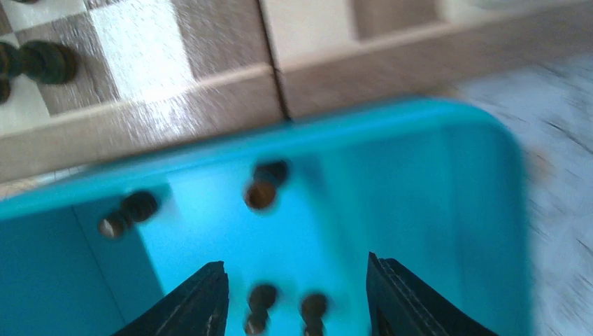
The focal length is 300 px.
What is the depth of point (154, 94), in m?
0.110
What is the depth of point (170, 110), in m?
0.112
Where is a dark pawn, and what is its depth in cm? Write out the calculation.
Pixel: (48, 59)
Edge pixels: (22, 62), (75, 62)
Size in the image = 75 - 22 = 53 px
Physical size ≈ 1.7 cm
Depth = focal length × physical size / size in the image = 300 × 1.7 / 53 = 9.6 cm
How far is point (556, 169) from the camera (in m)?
0.135
